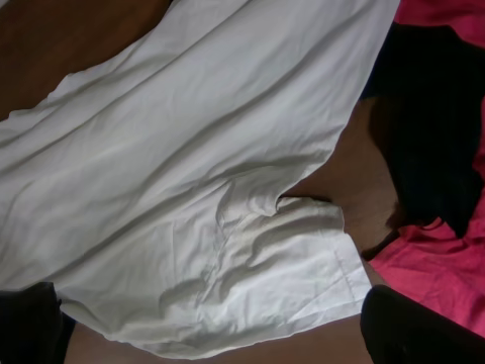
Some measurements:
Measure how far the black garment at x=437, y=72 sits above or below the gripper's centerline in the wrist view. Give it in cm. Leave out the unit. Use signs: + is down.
-3.9
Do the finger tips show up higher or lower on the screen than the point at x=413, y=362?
higher
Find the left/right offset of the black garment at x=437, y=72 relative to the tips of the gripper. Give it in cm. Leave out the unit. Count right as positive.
+20.0
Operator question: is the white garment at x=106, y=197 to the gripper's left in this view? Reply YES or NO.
YES
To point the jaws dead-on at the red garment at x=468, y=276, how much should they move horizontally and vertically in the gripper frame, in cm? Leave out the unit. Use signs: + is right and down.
(+24.2, +13.8)
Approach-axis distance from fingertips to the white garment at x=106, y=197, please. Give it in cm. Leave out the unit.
29.7
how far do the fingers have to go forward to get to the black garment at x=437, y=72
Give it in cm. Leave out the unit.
23.3
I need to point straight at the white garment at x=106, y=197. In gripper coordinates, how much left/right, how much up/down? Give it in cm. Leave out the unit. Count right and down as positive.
(-13.4, +12.1)
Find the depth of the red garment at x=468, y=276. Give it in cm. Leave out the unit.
30.6
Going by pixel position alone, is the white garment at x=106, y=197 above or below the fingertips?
above
